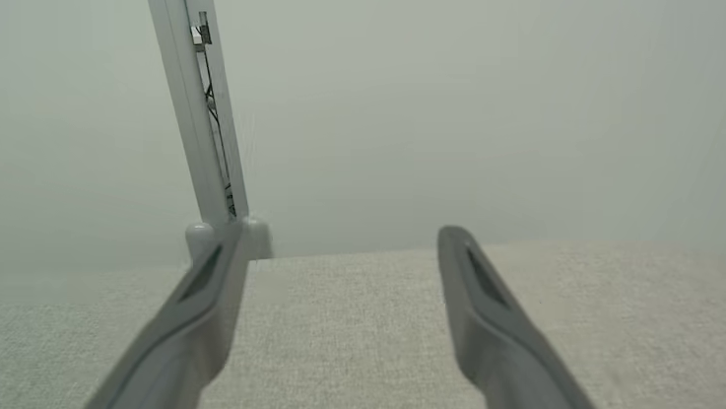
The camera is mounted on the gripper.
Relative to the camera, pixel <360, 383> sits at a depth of 24.0 centimetres.
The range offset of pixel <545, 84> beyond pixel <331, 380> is 32.7 centimetres.
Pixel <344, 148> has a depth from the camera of 59.9 centimetres.
